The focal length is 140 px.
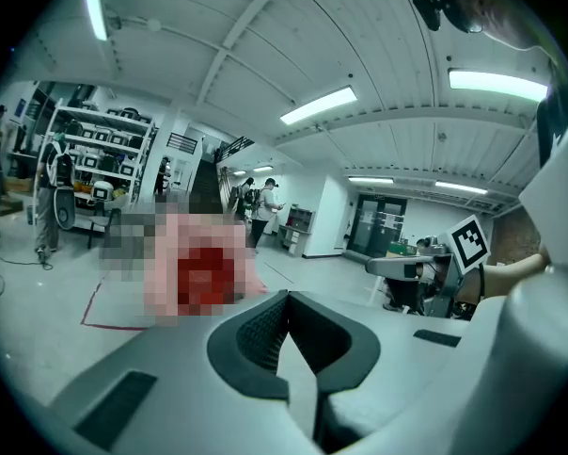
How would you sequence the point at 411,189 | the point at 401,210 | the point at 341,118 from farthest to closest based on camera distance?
the point at 401,210
the point at 411,189
the point at 341,118

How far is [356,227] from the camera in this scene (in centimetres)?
536.5

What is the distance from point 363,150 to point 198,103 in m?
3.67

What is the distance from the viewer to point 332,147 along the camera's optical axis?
3125mm

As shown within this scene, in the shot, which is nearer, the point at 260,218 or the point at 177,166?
the point at 260,218

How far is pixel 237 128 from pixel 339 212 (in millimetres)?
3934

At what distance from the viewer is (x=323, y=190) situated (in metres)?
3.78

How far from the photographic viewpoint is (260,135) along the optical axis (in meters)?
3.23

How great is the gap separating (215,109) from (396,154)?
13.303 ft

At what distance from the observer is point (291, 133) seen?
3048 millimetres

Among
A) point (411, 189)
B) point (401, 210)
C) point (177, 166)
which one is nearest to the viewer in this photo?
point (411, 189)

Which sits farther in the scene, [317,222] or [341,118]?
[317,222]

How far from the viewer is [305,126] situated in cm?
264.6

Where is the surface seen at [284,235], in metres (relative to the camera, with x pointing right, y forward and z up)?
(0.014, 4.309, -0.230)

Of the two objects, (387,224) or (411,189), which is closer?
(411,189)

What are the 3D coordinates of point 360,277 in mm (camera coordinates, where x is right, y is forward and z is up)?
(1998, 3350, -1314)

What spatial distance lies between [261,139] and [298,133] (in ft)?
3.25

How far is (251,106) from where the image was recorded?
7.540ft

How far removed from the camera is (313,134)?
2.62m

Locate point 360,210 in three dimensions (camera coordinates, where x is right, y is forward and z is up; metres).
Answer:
(3.107, 5.331, 0.682)

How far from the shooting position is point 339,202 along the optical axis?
444.5 centimetres

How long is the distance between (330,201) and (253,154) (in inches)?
129.41

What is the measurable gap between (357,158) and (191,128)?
21.177 ft
